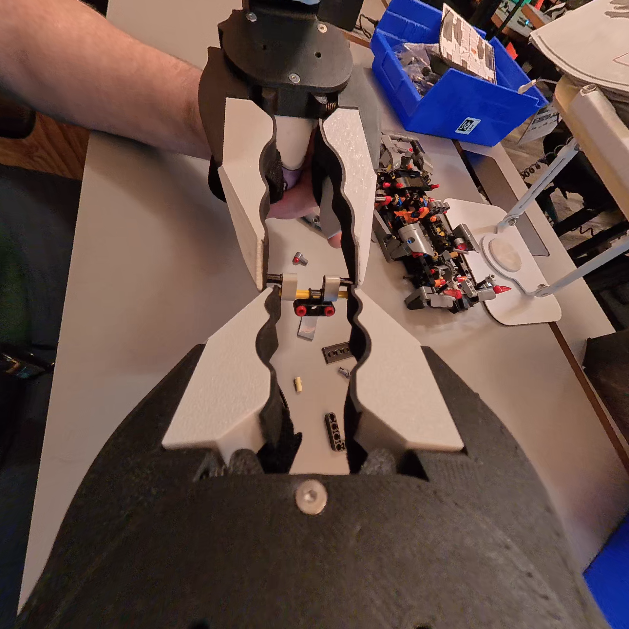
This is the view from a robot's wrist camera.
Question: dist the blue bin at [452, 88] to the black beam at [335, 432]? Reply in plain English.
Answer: About 543 millimetres.

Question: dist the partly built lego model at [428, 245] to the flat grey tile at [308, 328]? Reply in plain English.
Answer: About 170 millimetres.

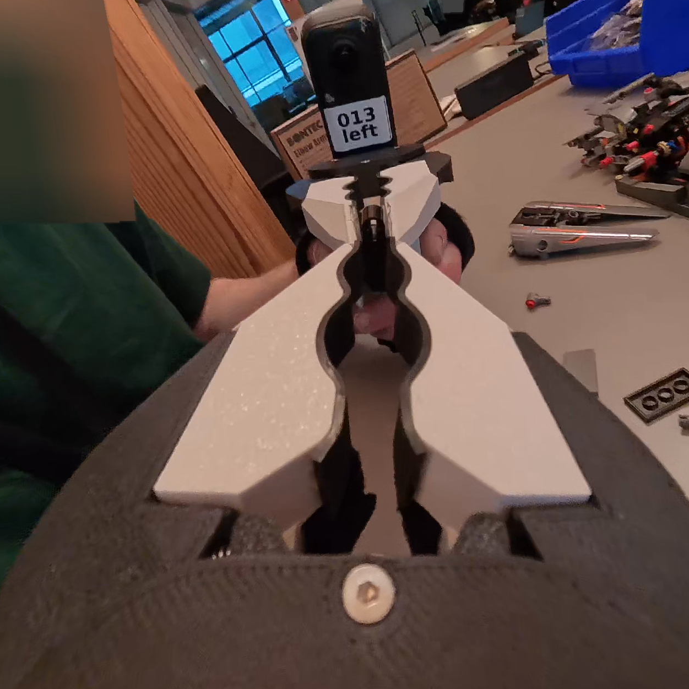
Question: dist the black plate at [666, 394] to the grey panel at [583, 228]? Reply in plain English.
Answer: About 151 millimetres.

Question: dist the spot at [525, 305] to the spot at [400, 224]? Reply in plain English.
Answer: About 179 millimetres.

